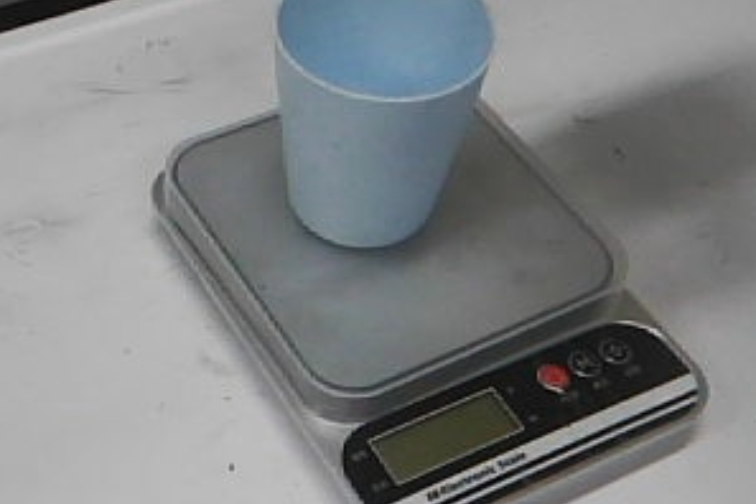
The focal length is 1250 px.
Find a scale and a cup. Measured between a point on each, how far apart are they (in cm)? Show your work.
Scale: pixel (474, 372), depth ≈ 46.1 cm
Cup: pixel (383, 44), depth ≈ 45.8 cm
Gap in the image plane ≈ 12.5 cm
Depth gap = 46.1 - 45.8 = 0.3 cm
Straight-line distance = √(gap in the image plane² + depth gap²) = √(12.5² + 0.3²) = 12.5 cm
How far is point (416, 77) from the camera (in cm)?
45.9
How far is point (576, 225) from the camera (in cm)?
49.0
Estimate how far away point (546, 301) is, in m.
0.467
